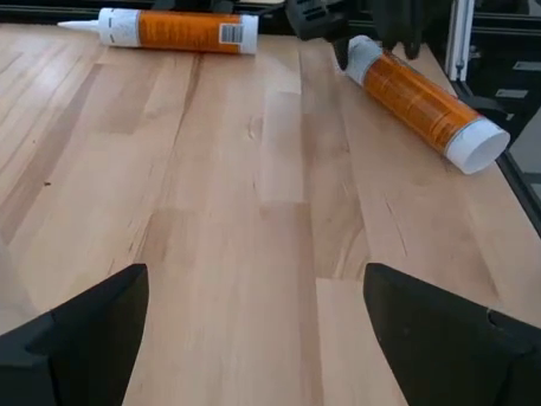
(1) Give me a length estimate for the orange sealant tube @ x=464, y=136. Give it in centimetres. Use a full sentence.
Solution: End to end, the orange sealant tube @ x=464, y=136 spans about 20.3cm.
